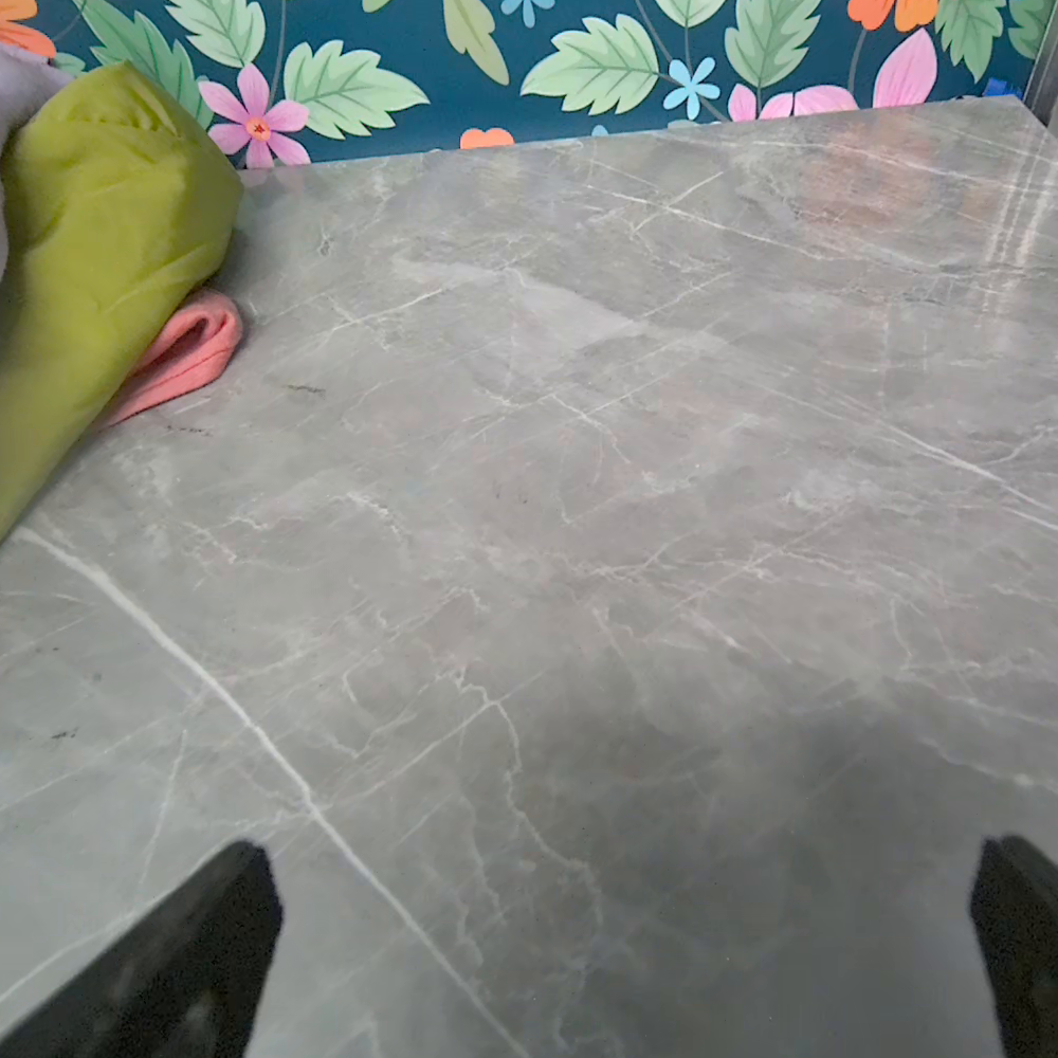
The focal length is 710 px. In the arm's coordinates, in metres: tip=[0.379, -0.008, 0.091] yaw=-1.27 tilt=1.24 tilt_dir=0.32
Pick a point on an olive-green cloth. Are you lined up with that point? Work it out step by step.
Olive-green cloth: pixel (120, 181)
Spot straight below the gripper: (637, 994)
Error right in the picture ≈ -0.192 m
Error up in the picture ≈ 0.240 m
Picture right, in the arm's axes = (cos(yaw), sin(yaw)) = (cos(-1.27), sin(-1.27)) = (0.296, -0.955)
Picture up, in the arm's axes = (-sin(yaw), cos(yaw)) = (0.955, 0.296)
Move = error right · picture right + error up · picture up = -0.192 · (0.296, -0.955) + 0.240 · (0.955, 0.296) = (0.172, 0.254) m
Goal = tip + move = (0.379, -0.008) + (0.172, 0.254) = (0.551, 0.246) m
Distance to move = √(0.172² + 0.254²) = 0.307 m
Lined up (within 0.02 m)? 0.307 ≥ 0.02, so no
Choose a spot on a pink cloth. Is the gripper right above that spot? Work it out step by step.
Pink cloth: pixel (183, 362)
Spot straight below the gripper: (637, 994)
Error right in the picture ≈ -0.174 m
Error up in the picture ≈ 0.196 m
Picture right, in the arm's axes = (cos(yaw), sin(yaw)) = (cos(-1.27), sin(-1.27)) = (0.296, -0.955)
Picture up, in the arm's axes = (-sin(yaw), cos(yaw)) = (0.955, 0.296)
Move = error right · picture right + error up · picture up = -0.174 · (0.296, -0.955) + 0.196 · (0.955, 0.296) = (0.136, 0.224) m
Goal = tip + move = (0.379, -0.008) + (0.136, 0.224) = (0.515, 0.216) m
Distance to move = √(0.136² + 0.224²) = 0.262 m
Lined up (within 0.02 m)? 0.262 ≥ 0.02, so no
